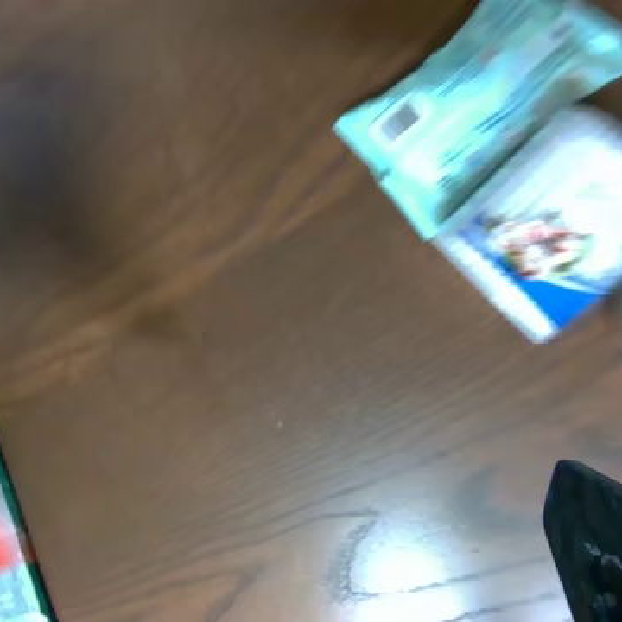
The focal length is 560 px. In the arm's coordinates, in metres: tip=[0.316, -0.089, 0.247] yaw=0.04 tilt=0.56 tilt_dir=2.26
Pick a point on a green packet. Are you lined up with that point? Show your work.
Green packet: at (536, 52)
Going straight down, the gripper lands at: (404, 371)
Error right in the image ≈ 0.067 m
Error up in the image ≈ 0.162 m
Image right, in the arm's axes = (cos(yaw), sin(yaw)) = (cos(0.04), sin(0.04)) = (0.999, 0.040)
Image up, in the arm's axes = (-sin(yaw), cos(yaw)) = (-0.040, 0.999)
Move = error right × image right + error up × image up = 0.067 × (0.999, 0.040) + 0.162 × (-0.040, 0.999) = (0.060, 0.165) m
Target = tip + move = (0.316, -0.089) + (0.060, 0.165) = (0.376, 0.076) m
Distance to move = √(0.060² + 0.165²) = 0.176 m
Lined up (within 0.02 m)? 0.176 ≥ 0.02, so no
